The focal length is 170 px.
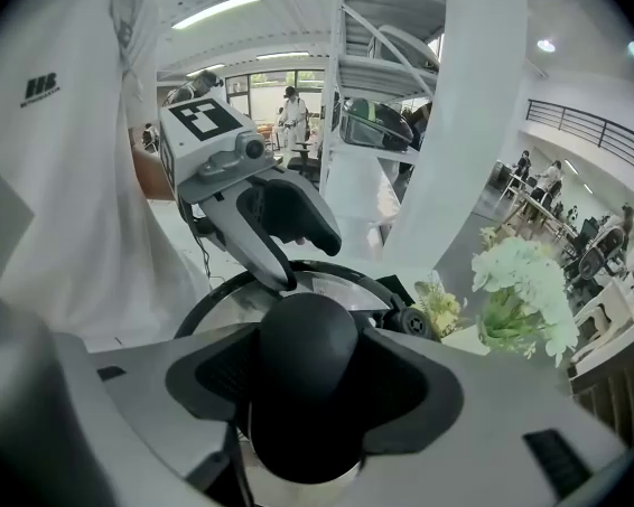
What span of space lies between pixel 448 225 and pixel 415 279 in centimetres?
37.4

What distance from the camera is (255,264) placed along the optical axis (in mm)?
113

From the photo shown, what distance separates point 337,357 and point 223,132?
0.615 ft

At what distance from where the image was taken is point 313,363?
7.9 cm

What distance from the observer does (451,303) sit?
367mm

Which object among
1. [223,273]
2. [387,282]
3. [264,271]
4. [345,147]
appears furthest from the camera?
[223,273]

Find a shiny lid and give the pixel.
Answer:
(339, 290)

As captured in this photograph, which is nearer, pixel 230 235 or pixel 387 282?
pixel 230 235

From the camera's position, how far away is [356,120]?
2.286 ft

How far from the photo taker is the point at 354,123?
0.718m

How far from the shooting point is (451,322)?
33.5 centimetres

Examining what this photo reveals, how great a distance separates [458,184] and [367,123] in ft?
1.660

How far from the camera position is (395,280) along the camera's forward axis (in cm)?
52.0

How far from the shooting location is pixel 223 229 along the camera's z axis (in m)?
0.114

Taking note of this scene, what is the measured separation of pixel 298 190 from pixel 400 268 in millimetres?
526

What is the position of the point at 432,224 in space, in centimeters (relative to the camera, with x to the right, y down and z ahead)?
(53.9, -13.1, 69.7)

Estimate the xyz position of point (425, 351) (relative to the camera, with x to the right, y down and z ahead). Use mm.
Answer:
(50, 46, 66)

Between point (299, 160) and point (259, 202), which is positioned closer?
point (259, 202)
